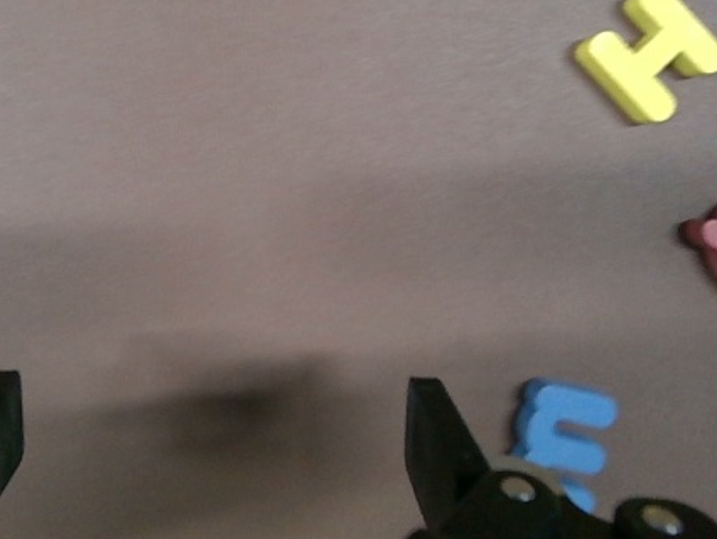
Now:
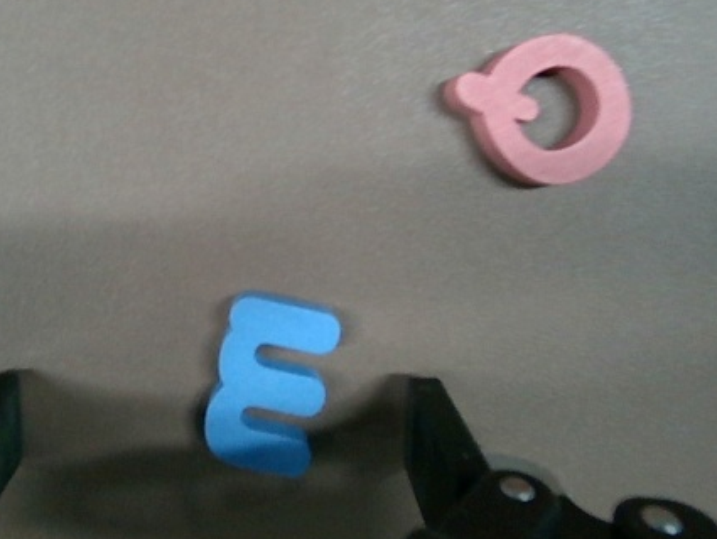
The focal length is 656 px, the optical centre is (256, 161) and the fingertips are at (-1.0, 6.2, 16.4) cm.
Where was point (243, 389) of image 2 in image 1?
[545, 453]
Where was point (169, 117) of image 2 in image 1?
[475, 244]
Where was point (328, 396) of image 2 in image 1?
[606, 460]
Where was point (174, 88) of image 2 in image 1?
[476, 220]
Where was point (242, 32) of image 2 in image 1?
[529, 182]
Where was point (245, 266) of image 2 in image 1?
[537, 358]
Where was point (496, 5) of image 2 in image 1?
out of view
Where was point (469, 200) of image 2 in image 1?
[702, 310]
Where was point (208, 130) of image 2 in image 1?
[505, 254]
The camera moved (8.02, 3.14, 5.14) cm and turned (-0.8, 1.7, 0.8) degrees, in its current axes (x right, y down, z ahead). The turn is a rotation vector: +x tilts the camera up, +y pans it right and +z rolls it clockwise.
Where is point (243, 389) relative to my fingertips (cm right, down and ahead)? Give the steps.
Match in image 1: (545, 453)
Lens distortion: small
Without the rotation = (545, 453) rotated by (0.8, -1.7, -0.8) degrees = (524, 435)
Parallax in x = 524 - 243 = 281 px
Pixels from centre = 524 - 256 = 268 px
Depth = (focal length × move right - pixels from centre × move ahead) / parallax = (656 × 8.02 - 268 × 5.14) / 281 = (5261.12 - 1377.52) / 281 = 3883.6 / 281 = 13.8 cm
Right of the camera = (x - centre x) × depth / focal length = (243 - 256) × 13.8 / 656 = -0.3 cm
Down from the camera = (y - centre y) × depth / focal length = (389 - 161) × 13.8 / 656 = 4.8 cm
From the fingertips = (right, down, depth) - fingertips = (-0.3, 4.8, 13.8) - (-1.0, 6.2, 16.4) = (0.7, -1.4, -2.6) cm
Between the fingers? maybe
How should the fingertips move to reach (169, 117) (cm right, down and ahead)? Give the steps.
Match in image 1: (475, 244)
Lens distortion: small
Without the rotation = (475, 244) rotated by (0.8, -1.7, -0.8) degrees = (454, 231)
Parallax in x = 454 - 169 = 285 px
Pixels from centre = 454 - 256 = 198 px
Depth = (focal length × move right - pixels from centre × move ahead) / parallax = (656 × 8.02 - 198 × 5.14) / 285 = (5261.12 - 1017.72) / 285 = 4243.4 / 285 = 14.9 cm
Right of the camera = (x - centre x) × depth / focal length = (169 - 256) × 14.9 / 656 = -2.0 cm
Down from the camera = (y - centre y) × depth / focal length = (117 - 161) × 14.9 / 656 = -1.0 cm
From the fingertips = (right, down, depth) - fingertips = (-2.0, -1.0, 14.9) - (-1.0, 6.2, 16.4) = (-1.0, -7.2, -1.5) cm
Between the fingers? no
